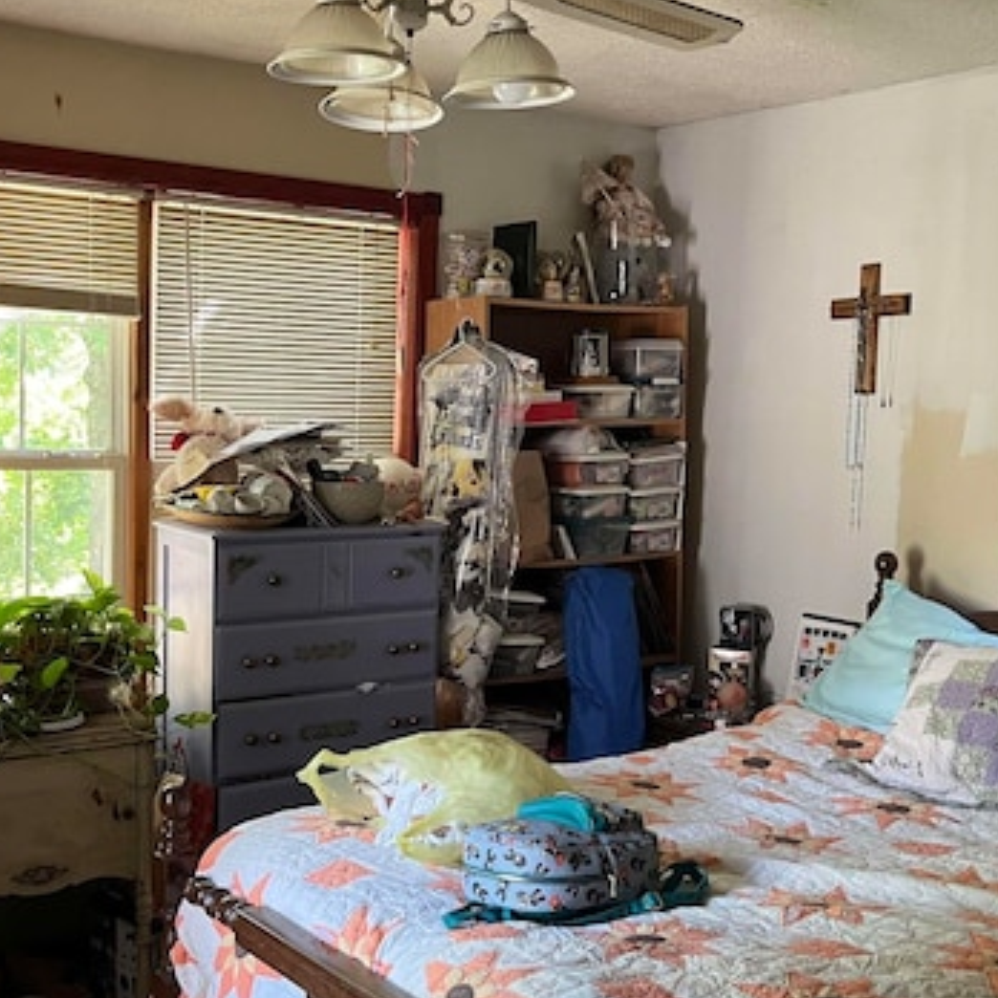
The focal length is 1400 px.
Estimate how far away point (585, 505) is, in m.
4.36
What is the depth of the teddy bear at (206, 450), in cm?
377.9
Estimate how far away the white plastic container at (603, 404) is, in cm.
442.2
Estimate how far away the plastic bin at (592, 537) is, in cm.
437.7
